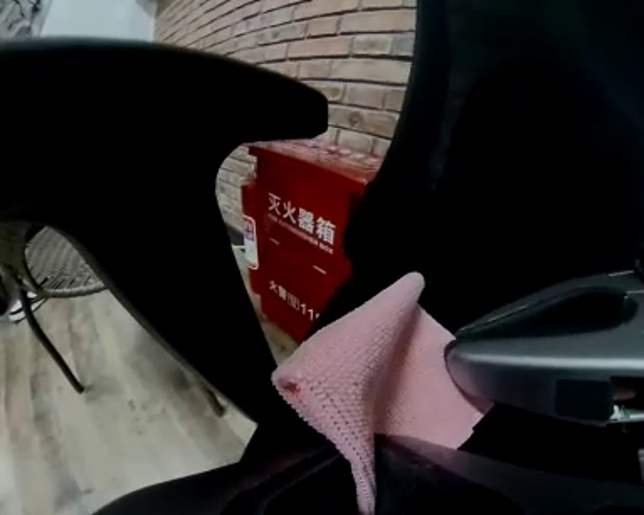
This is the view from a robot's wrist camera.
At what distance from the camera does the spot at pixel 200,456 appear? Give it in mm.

456 millimeters

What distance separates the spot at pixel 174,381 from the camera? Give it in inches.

24.9 inches

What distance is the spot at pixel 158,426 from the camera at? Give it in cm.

51.1 centimeters

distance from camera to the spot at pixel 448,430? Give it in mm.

103 millimeters

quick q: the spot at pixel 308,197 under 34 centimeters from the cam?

nope

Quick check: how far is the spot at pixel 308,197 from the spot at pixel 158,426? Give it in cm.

66.3 centimeters

